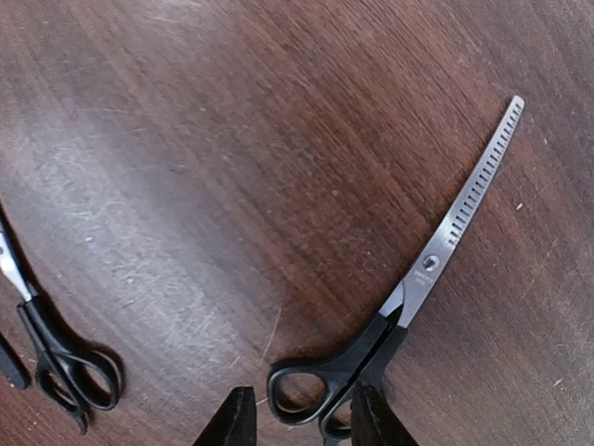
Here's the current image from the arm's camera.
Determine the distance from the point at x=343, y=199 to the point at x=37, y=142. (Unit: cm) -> 11.9 centimetres.
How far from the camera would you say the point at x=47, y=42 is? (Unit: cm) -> 9.6 centimetres.
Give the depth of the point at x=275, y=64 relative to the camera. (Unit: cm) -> 10.0 centimetres.
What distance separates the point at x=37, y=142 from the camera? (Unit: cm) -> 10.4 centimetres.
